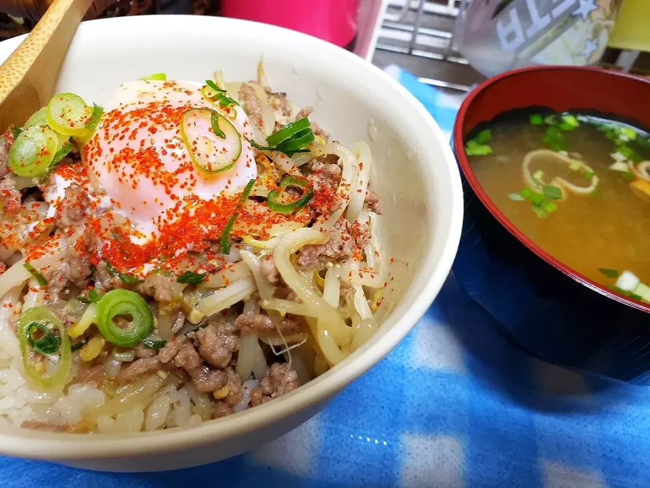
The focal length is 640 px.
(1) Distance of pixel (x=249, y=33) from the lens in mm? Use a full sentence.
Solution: From the lens, pixel (x=249, y=33) is about 232 millimeters away.
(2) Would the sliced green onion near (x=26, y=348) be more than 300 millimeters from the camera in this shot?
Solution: No.
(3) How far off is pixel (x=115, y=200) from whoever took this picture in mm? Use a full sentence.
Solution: Pixel (x=115, y=200) sits 189 millimeters from the camera.
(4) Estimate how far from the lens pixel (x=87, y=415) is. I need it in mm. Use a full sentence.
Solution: Measured from the camera, pixel (x=87, y=415) is 171 millimeters away.
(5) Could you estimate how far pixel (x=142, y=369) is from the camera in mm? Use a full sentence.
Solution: The distance from the camera to pixel (x=142, y=369) comes out to 172 millimeters.
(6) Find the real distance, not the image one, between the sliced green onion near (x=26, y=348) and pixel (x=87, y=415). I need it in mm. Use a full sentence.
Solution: The Euclidean distance from the sliced green onion near (x=26, y=348) to pixel (x=87, y=415) measures 24 millimeters.
